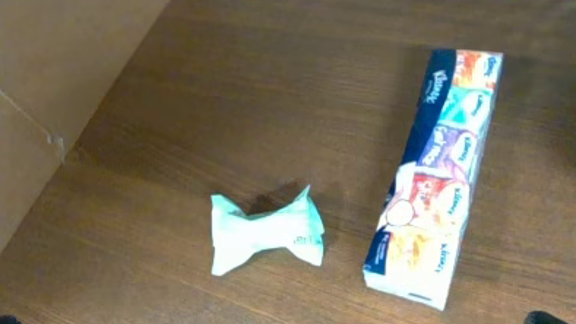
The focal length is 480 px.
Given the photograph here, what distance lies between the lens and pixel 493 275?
43.5 centimetres

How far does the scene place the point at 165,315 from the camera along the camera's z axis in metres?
0.496

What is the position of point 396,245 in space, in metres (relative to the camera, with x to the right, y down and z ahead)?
(0.095, 0.074, 0.413)

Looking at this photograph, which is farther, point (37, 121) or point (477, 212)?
point (37, 121)

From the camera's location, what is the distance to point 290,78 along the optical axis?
62.6 cm

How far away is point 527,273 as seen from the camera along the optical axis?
428 millimetres

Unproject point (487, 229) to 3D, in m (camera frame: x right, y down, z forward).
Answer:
(0.193, 0.066, 0.457)

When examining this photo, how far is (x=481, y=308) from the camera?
42.3cm

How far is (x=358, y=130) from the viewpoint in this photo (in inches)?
21.86

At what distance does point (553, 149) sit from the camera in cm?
48.2

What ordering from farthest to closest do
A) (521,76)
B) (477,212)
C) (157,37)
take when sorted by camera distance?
(157,37), (521,76), (477,212)

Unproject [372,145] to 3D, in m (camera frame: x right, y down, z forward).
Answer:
(0.095, -0.019, 0.541)

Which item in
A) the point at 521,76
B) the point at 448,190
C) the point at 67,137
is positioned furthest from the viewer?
the point at 67,137

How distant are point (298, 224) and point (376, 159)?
12.4 centimetres

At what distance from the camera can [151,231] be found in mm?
557

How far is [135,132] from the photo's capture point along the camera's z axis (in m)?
0.647

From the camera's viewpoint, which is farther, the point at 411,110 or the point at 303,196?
the point at 411,110

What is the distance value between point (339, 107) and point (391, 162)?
102 millimetres

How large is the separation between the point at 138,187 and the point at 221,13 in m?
0.305

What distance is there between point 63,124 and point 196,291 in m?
0.316

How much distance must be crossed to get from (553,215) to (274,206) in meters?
0.280

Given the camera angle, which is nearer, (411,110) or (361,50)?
(411,110)

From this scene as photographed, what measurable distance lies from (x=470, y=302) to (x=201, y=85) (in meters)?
0.438
